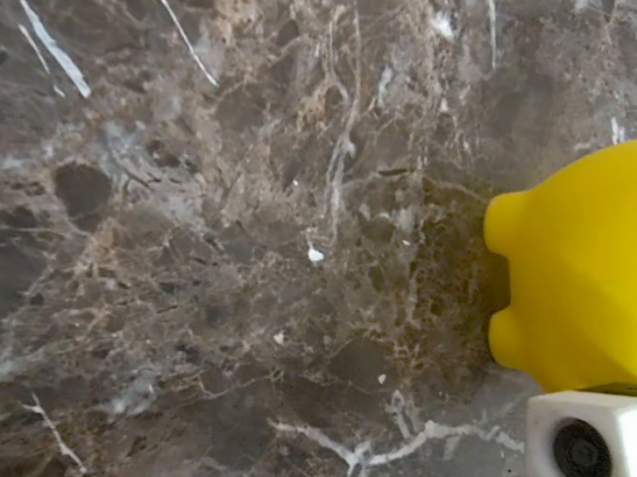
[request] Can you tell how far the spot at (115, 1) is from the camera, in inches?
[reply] approx. 6.4 inches
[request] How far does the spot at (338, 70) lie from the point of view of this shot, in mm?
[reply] approx. 223 millimeters
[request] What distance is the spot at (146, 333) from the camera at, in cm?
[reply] approx. 16.4 centimeters
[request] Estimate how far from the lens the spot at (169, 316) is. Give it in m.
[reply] approx. 0.169 meters
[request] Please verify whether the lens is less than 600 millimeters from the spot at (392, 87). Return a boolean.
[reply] true
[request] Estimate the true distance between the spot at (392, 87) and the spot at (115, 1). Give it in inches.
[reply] approx. 4.6 inches
